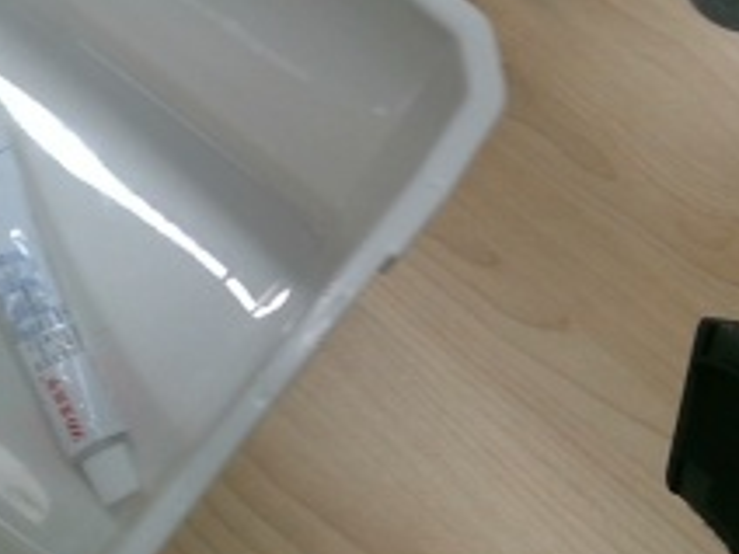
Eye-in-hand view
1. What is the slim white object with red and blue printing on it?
It is a small tube with a white cap, like a toothpaste tube.
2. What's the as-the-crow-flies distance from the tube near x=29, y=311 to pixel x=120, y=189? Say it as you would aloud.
five centimetres
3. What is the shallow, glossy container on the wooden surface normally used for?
It is normally used for holding or carrying small items.
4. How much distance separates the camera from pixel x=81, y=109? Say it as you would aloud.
twenty-seven centimetres
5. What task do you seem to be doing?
Handling items in a tray
